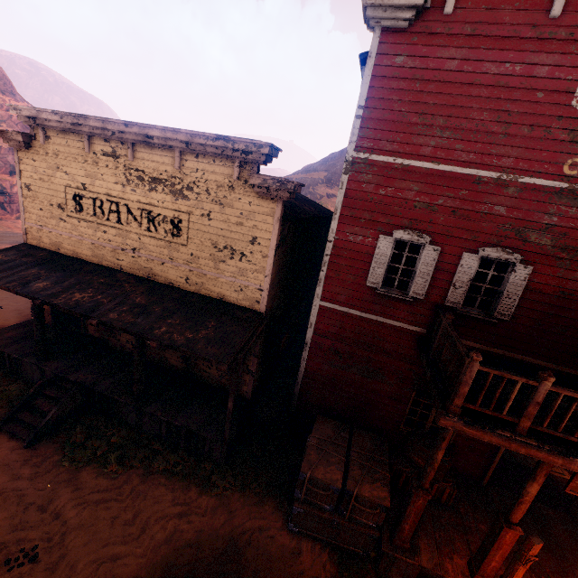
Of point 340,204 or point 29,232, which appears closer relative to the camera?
point 340,204

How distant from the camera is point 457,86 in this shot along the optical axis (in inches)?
247

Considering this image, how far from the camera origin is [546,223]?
21.0 feet

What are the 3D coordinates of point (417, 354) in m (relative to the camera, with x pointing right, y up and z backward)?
(3.55, -1.80, -7.96)

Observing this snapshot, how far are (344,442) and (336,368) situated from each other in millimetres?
1993

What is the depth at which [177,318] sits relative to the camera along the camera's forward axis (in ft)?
26.9

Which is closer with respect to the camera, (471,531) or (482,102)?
(482,102)

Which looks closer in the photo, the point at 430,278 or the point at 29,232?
the point at 430,278

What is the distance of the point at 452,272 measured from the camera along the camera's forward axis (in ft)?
23.6

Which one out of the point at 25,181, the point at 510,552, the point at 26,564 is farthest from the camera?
the point at 25,181

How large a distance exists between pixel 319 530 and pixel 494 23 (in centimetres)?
1180

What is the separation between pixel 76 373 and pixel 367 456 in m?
9.45

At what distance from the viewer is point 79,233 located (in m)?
10.3

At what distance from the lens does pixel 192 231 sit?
8930mm

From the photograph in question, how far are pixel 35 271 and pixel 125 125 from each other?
18.4ft

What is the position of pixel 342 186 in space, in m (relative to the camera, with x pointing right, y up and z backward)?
(1.38, 2.63, -7.42)

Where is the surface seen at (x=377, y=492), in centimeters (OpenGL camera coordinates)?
(201, -465, -661)

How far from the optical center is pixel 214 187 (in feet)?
27.4

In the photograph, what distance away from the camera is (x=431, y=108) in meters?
6.50

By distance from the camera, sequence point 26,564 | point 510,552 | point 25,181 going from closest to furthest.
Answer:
point 26,564, point 510,552, point 25,181

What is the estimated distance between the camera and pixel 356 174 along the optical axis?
7285mm

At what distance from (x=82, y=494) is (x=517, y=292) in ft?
38.2

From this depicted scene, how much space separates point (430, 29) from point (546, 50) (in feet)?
7.49
